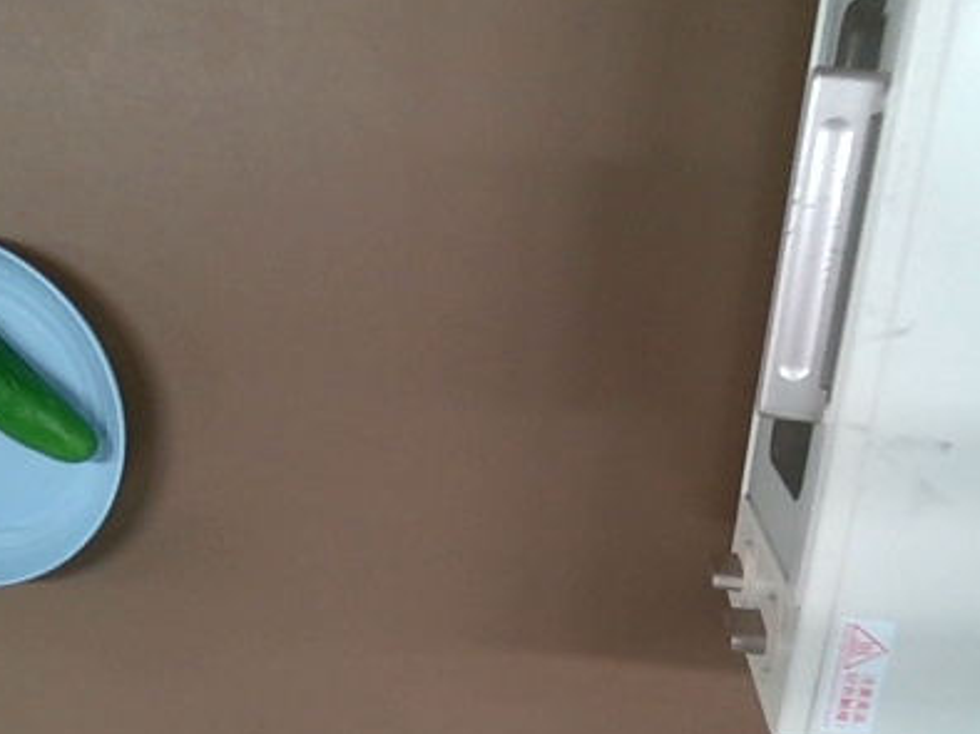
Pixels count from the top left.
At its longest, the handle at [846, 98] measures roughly 5.2 inches.
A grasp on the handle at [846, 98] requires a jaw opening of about 1.0 inches.
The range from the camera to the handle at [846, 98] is 13.9 inches.
